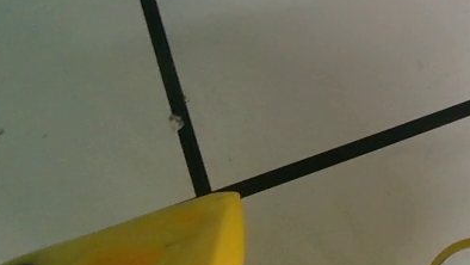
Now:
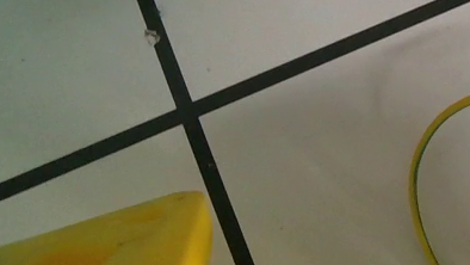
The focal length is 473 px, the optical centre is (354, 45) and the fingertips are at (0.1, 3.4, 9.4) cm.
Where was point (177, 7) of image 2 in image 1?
[202, 94]
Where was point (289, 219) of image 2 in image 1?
out of view
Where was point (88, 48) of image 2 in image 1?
[111, 128]
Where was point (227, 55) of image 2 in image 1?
[249, 146]
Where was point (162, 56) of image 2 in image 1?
[185, 142]
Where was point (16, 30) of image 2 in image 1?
[38, 105]
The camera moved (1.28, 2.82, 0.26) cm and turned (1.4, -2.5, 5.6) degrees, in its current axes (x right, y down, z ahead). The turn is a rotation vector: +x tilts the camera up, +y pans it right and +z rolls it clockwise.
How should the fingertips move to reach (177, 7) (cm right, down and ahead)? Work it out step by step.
Match in image 1: (202, 94)
Lens distortion: small
Corrected for the turn = (202, 94) rotated by (-1.4, 2.5, -5.6) degrees = (230, 118)
Parallax in y = 118 - 7 = 111 px
Pixels from centre = 118 - 45 = 73 px
Depth = (focal length * move down - pixels from centre * move ahead) / parallax = (473 * 2.82 - 73 * 0.26) / 111 = (1333.86 - 18.98) / 111 = 1314.88 / 111 = 11.8 cm
Right of the camera = (x - centre x) * depth / focal length = (177 - 354) * 11.8 / 473 = -4.4 cm
Down from the camera = (y - centre y) * depth / focal length = (7 - 45) * 11.8 / 473 = -0.9 cm
From the fingertips = (right, down, depth) - fingertips = (-4.4, -0.9, 11.8) - (0.1, 3.4, 9.4) = (-4.5, -4.3, 2.4) cm
Would closing now pinch that exact spot? no
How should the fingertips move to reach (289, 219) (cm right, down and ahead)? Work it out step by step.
Match in image 1: out of view, so can't triangulate
Estimated depth ≈ 10.9 cm
Right of the camera = (x - centre x) * depth / focal length = (289 - 354) * 10.9 / 473 = -1.5 cm
Down from the camera = (y - centre y) * depth / focal length = (219 - 45) * 10.9 / 473 = 4.0 cm
From the fingertips = (right, down, depth) - fingertips = (-1.5, 4.0, 10.9) - (0.1, 3.4, 9.4) = (-1.6, 0.6, 1.5) cm
Would closing now pinch that exact spot? maybe
